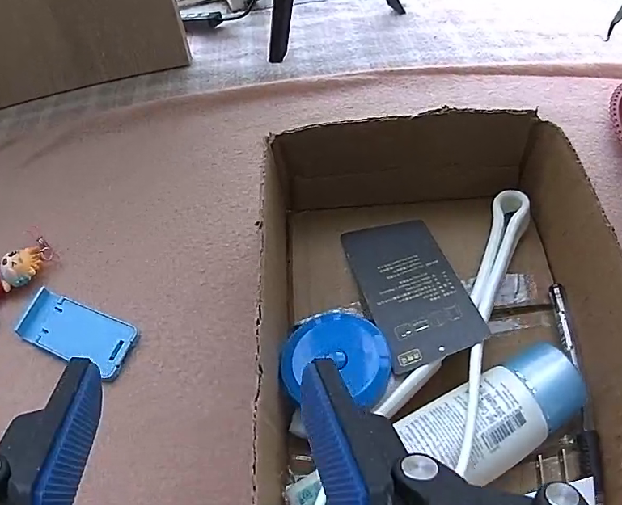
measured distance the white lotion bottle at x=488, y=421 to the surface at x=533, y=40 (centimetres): 37.4
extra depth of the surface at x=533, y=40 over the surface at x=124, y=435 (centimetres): 17.9
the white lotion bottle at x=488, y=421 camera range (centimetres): 19.8
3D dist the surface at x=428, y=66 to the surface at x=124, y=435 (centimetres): 34.8
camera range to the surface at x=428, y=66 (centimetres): 38.4
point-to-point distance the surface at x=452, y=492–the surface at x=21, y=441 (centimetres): 7.7
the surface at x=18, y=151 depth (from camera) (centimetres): 37.6
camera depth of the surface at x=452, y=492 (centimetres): 7.5
